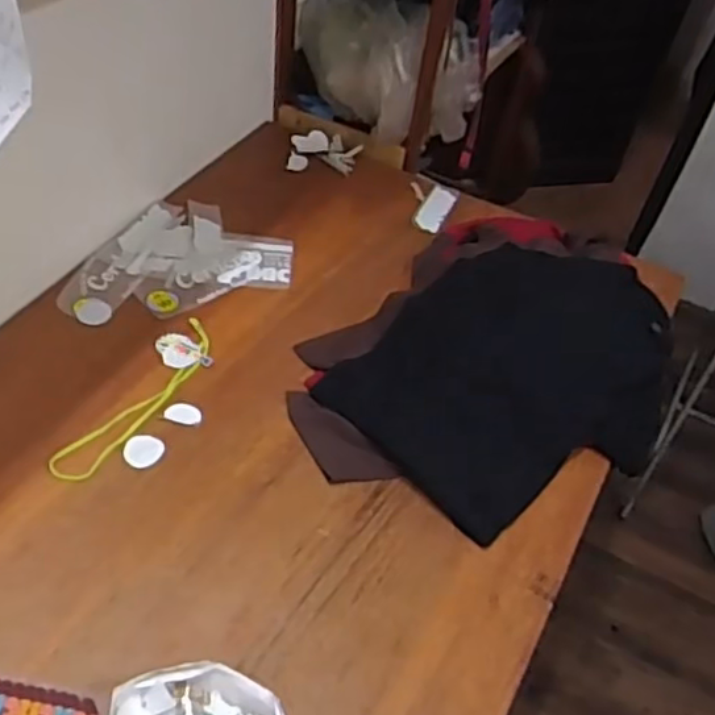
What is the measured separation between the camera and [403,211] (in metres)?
1.573

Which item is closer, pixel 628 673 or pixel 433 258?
pixel 433 258

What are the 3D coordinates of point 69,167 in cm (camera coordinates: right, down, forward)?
(-45.2, -28.6, 124.0)

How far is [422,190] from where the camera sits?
163.3 centimetres

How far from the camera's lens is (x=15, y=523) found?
0.955 metres

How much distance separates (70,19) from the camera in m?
1.160

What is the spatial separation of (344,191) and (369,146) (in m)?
0.150

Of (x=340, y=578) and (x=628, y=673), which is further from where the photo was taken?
(x=628, y=673)

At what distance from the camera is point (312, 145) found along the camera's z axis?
1.684 meters

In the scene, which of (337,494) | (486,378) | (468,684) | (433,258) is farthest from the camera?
(433,258)

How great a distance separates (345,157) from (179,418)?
77.9cm

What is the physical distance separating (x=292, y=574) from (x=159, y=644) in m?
0.185

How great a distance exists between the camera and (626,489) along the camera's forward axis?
6.598 feet

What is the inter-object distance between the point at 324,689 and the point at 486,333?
0.586 meters

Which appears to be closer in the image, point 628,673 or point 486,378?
point 486,378

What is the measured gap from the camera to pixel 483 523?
3.411ft

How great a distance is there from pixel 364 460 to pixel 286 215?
59.0cm

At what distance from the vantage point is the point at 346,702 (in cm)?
84.0

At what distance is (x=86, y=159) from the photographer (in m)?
1.280

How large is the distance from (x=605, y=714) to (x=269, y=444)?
110.4 cm

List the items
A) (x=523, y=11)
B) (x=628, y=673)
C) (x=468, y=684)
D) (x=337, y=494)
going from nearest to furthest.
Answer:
(x=468, y=684), (x=337, y=494), (x=628, y=673), (x=523, y=11)

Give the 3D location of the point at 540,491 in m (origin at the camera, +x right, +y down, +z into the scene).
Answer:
(0.243, 0.188, 1.076)

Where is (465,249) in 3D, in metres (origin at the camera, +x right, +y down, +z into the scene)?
(0.179, -0.175, 1.414)
